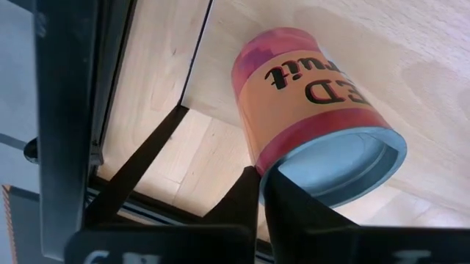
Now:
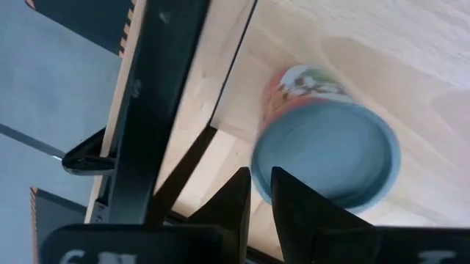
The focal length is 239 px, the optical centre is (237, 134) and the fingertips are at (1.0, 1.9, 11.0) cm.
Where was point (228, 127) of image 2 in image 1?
[201, 106]
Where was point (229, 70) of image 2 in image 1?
[196, 46]
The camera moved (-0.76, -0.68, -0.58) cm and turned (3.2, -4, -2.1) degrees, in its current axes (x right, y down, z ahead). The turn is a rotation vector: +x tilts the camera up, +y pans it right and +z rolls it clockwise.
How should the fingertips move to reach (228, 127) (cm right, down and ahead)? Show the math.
Same point in image 1: (201, 106)
Lens distortion: small
Without the rotation = (201, 106) rotated by (-3.2, 4, 2.1) degrees = (219, 119)
Shift in x = 219 - 228 = -9 px, too small to triangulate
Estimated depth ≈ 20.0 cm
Right of the camera = (x - centre x) × depth / focal length = (228 - 237) × 20.0 / 239 = -0.8 cm
Down from the camera = (y - centre y) × depth / focal length = (127 - 134) × 20.0 / 239 = -0.6 cm
Offset = (right, down, depth) - fingertips = (-0.8, -0.6, 20.0) - (1.0, 1.9, 11.0) = (-1.8, -2.5, 9.0) cm
Between the fingers? no
